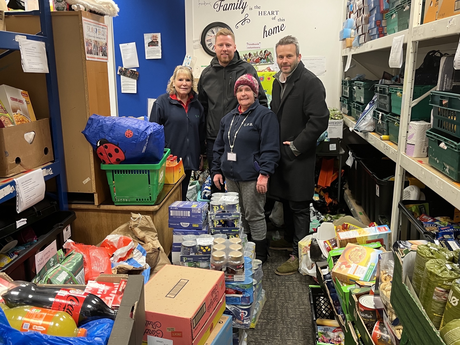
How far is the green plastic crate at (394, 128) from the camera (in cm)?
256.4
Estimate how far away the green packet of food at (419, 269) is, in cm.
111.1
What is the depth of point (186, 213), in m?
2.383
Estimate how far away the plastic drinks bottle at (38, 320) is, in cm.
94.4
